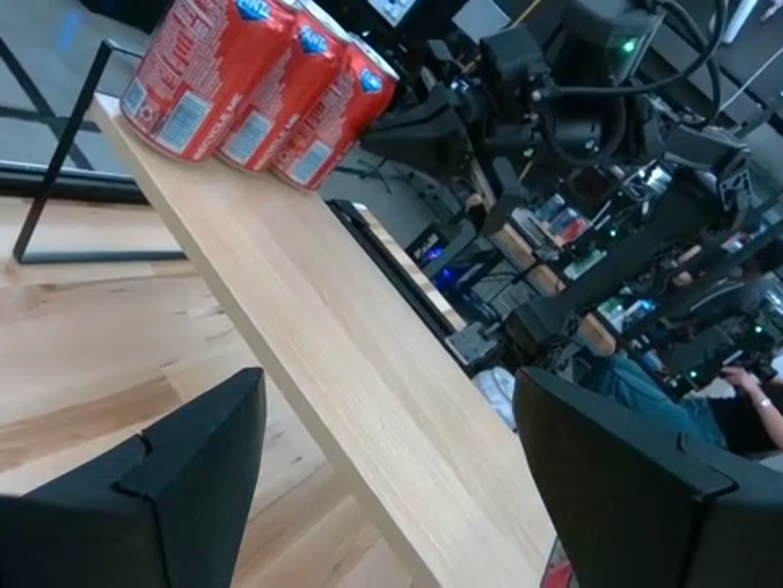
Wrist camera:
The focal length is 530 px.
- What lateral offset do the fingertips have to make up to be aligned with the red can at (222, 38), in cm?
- Left: 7.5 cm.
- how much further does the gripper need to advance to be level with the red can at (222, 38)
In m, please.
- About 0.221 m.
